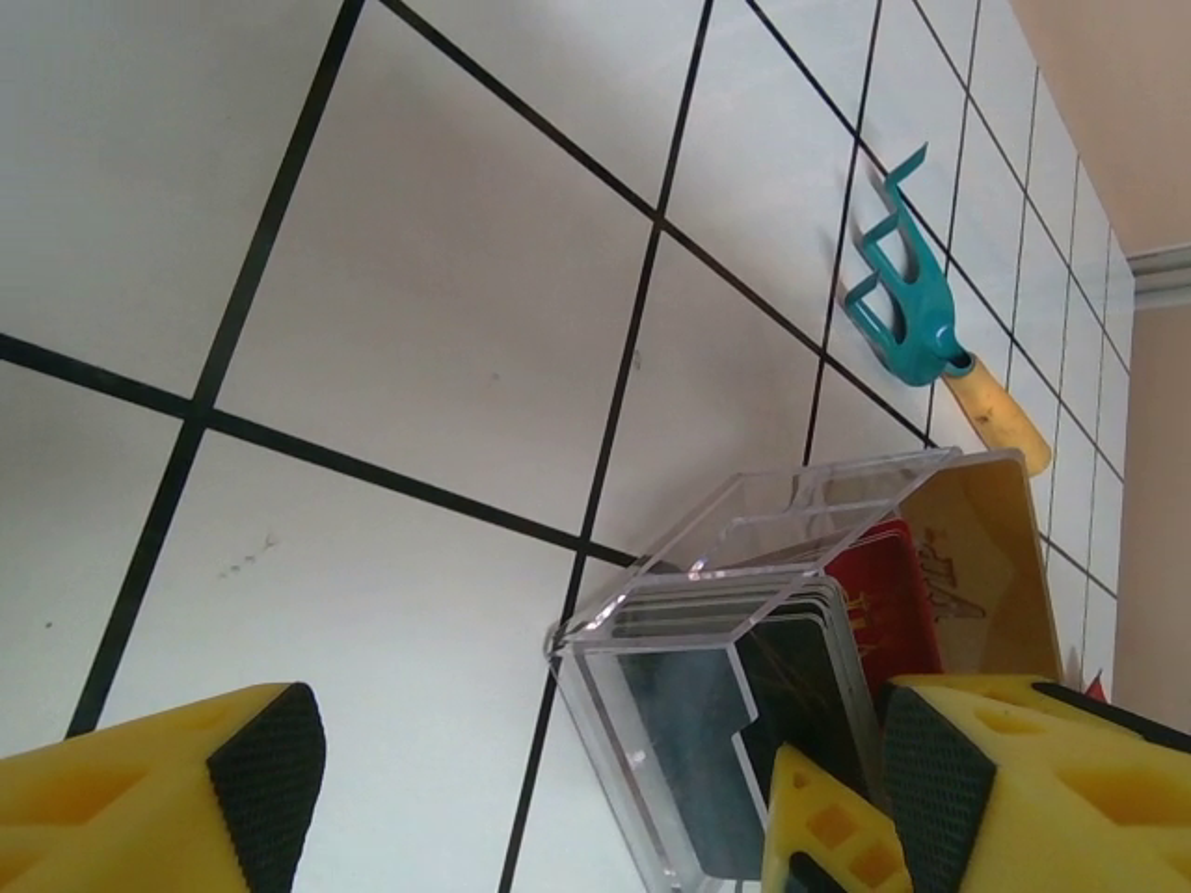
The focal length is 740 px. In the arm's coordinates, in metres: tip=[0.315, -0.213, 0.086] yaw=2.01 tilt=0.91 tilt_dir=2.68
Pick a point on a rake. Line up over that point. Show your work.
Rake: pixel (903, 298)
Spot straight below the gripper: (328, 633)
Offset right in the picture ≈ 0.250 m
Offset up in the picture ≈ 0.112 m
Picture right, in the arm's axes = (cos(yaw), sin(yaw)) = (cos(2.01), sin(2.01)) = (-0.425, 0.905)
Picture up, in the arm's axes = (-sin(yaw), cos(yaw)) = (-0.905, -0.425)
Move = offset right × picture right + offset up × picture up = 0.250 × (-0.425, 0.905) + 0.112 × (-0.905, -0.425) = (-0.208, 0.179) m
Target = tip + move = (0.315, -0.213) + (-0.208, 0.179) = (0.107, -0.034) m
Length of the move = √((-0.208)² + 0.179²) = 0.274 m
Lined up before the move (within 0.02 m)? 0.274 ≥ 0.02, so no
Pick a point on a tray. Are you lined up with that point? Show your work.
Tray: pixel (642, 745)
Spot straight below the gripper: (328, 633)
Offset right in the picture ≈ 0.087 m
Offset up in the picture ≈ -0.041 m
Picture right, in the arm's axes = (cos(yaw), sin(yaw)) = (cos(2.01), sin(2.01)) = (-0.425, 0.905)
Picture up, in the arm's axes = (-sin(yaw), cos(yaw)) = (-0.905, -0.425)
Move = offset right × picture right + offset up × picture up = 0.087 × (-0.425, 0.905) + (-0.041) × (-0.905, -0.425) = (0.000, 0.096) m
Target = tip + move = (0.315, -0.213) + (0.000, 0.096) = (0.315, -0.117) m
Length of the move = √(0.000² + 0.096²) = 0.096 m
Lined up (within 0.02 m)? 0.096 ≥ 0.02, so no
